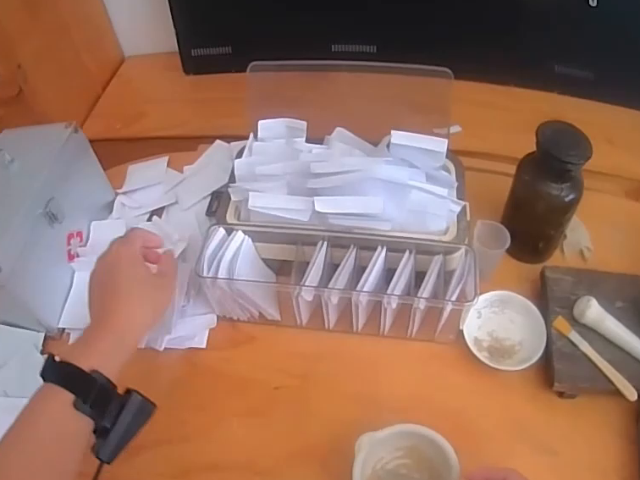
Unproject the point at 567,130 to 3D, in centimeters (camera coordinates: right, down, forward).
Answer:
(25.5, -12.1, 49.2)

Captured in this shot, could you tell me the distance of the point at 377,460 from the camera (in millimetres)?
465

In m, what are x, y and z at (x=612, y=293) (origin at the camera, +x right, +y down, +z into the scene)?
(0.336, 0.049, 0.530)

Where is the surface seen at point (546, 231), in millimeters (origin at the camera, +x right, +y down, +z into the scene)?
(253, -16, 547)

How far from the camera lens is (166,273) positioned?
1.505 ft

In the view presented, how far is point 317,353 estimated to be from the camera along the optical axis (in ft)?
1.792

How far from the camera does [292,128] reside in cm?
61.6

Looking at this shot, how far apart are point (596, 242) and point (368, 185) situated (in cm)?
37.0

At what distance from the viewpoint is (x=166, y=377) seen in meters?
0.535

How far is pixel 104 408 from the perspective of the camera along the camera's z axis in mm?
369

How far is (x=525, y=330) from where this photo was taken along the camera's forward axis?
1.793 ft

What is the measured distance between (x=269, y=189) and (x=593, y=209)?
0.552 metres

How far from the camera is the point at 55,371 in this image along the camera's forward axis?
369 millimetres

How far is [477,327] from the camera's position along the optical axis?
555 millimetres

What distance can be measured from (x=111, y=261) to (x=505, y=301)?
16.39 inches

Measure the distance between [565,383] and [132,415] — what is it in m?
0.424
